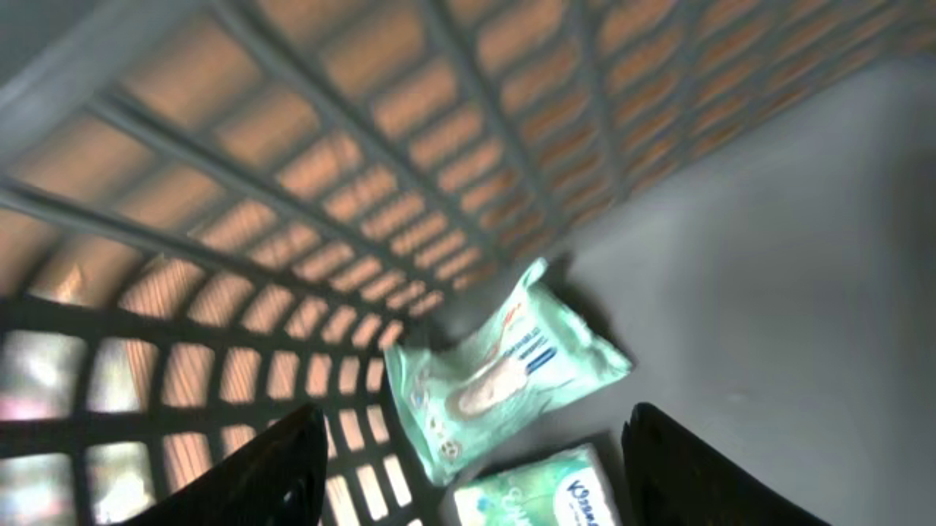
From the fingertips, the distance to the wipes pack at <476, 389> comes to 14.8 cm.
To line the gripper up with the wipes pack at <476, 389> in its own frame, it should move 0.3 cm to the right and 9.1 cm down.
